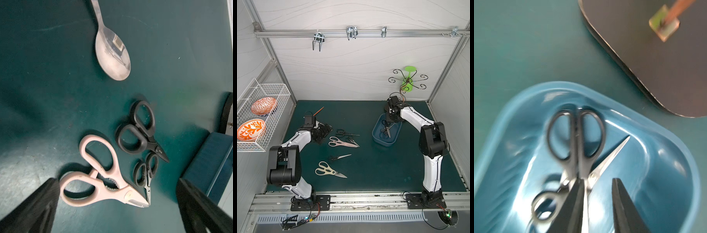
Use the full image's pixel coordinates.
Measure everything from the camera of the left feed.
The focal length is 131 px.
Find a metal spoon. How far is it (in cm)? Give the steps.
Location: (113, 56)
Edges: (95, 46), (117, 34)
Apparent size = √((117 − 95)² + (46 − 34)²) = 25 px
True size ≈ 2.5 cm
Distance from the camera = focal length × true size ÷ apparent size = 131 × 2.5 ÷ 25 = 13.1 cm
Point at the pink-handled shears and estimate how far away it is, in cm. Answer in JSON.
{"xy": [101, 177], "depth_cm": 17.2}
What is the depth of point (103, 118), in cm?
15.6
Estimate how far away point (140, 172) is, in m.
0.224
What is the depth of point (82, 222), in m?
0.169
